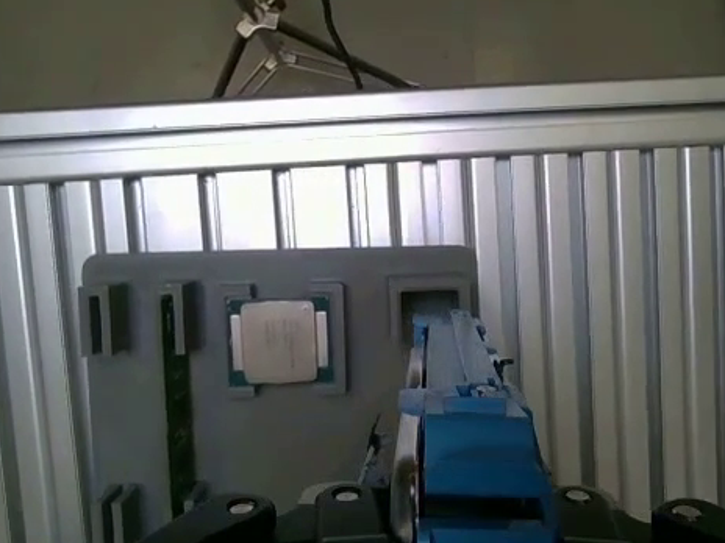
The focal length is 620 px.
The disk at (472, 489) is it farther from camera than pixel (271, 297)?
no

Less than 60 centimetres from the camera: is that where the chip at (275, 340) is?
yes

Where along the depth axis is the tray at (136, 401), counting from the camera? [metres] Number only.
0.330

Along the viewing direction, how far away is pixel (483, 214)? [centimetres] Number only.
33.3

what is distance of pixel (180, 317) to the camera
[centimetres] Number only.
31.1

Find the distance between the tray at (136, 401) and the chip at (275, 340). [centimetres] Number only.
8.2

